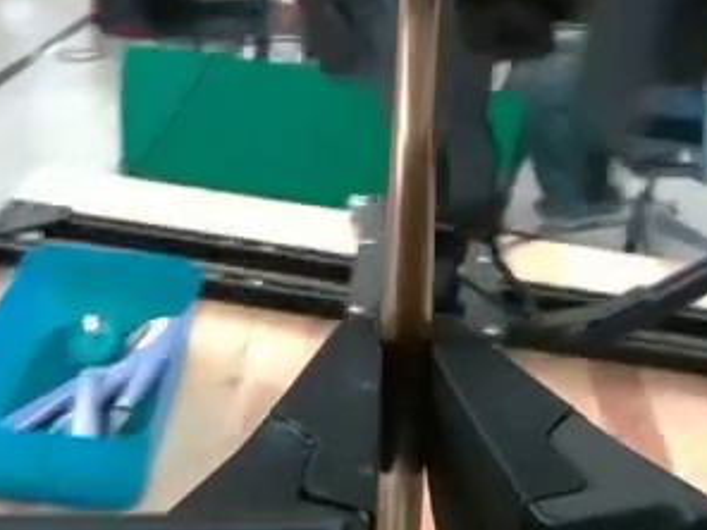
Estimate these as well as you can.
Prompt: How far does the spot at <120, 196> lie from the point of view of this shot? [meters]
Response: 0.742 meters

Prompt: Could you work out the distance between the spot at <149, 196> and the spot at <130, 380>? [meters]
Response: 0.271 meters

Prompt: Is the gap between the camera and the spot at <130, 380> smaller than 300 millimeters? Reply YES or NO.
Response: NO

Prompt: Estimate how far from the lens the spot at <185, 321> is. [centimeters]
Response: 56.5 centimeters

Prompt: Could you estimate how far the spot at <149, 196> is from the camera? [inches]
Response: 29.5 inches

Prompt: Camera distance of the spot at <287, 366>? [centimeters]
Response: 58.6 centimeters

